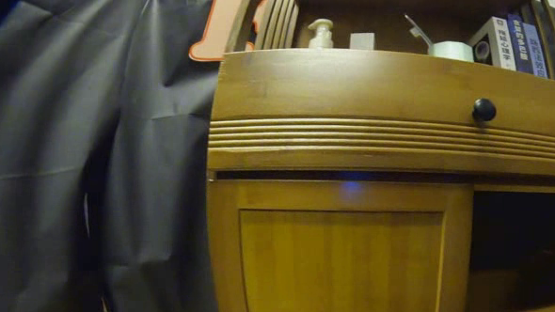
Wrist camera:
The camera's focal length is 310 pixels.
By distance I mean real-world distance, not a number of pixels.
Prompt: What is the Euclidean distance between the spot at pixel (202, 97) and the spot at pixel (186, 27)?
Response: Best guess: 25 centimeters.

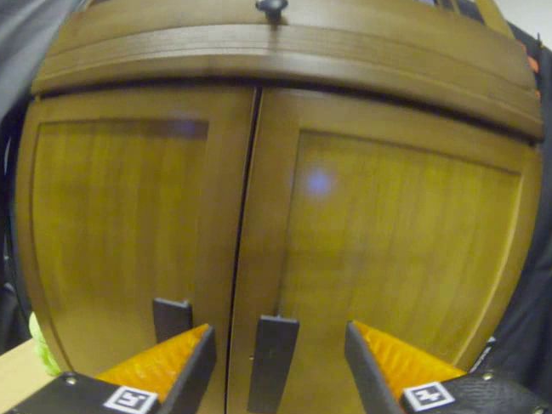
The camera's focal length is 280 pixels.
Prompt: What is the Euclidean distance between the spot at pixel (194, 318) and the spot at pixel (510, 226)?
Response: Best guess: 29 centimeters.

